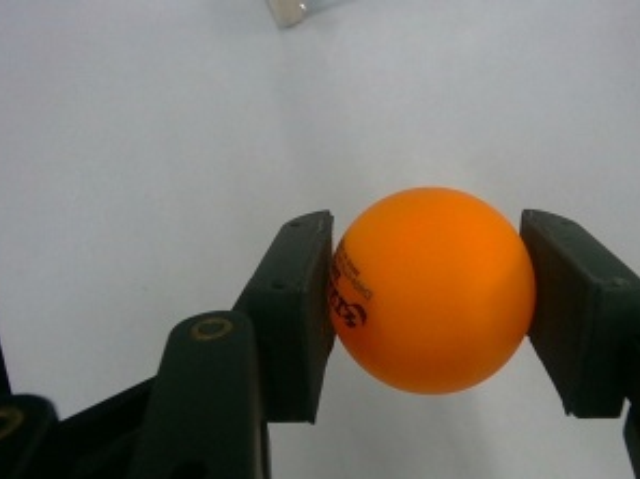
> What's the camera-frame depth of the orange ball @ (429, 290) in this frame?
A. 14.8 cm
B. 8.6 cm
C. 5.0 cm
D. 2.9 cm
B.
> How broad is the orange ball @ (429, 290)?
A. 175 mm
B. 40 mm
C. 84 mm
B.
